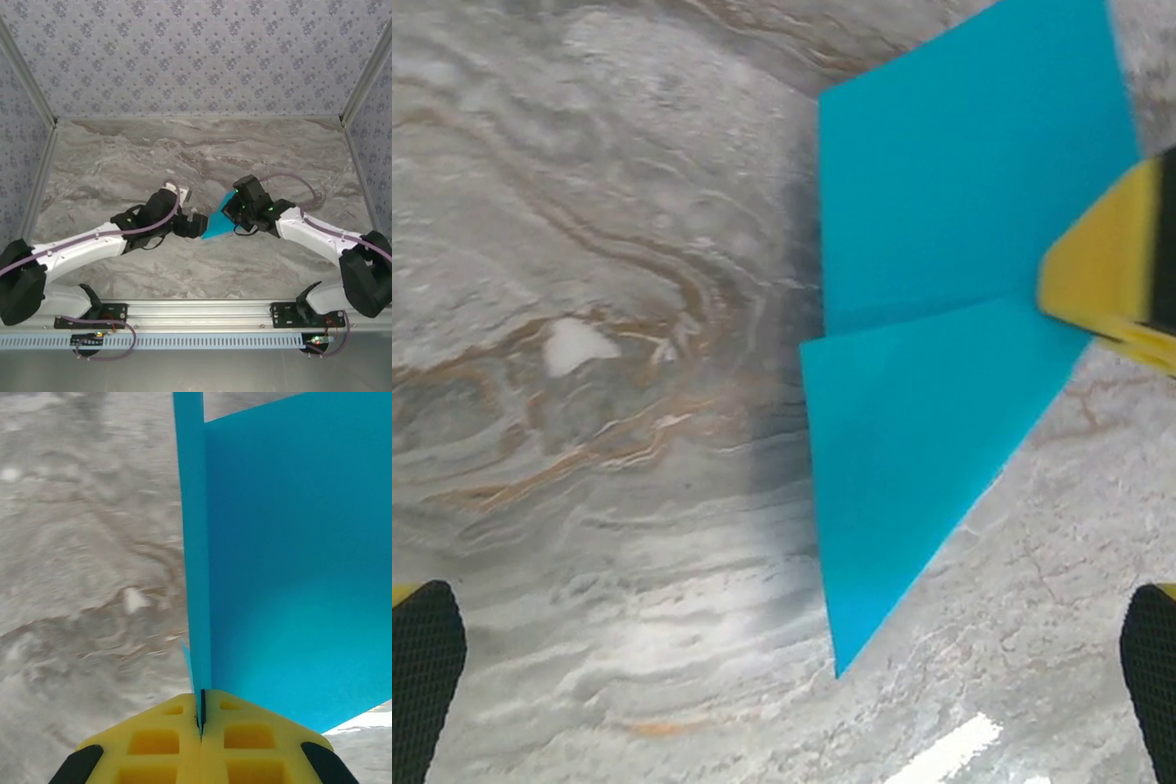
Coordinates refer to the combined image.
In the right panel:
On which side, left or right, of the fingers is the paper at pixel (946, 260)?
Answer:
Right
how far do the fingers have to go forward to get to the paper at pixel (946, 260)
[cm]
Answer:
Around 12.0 centimeters
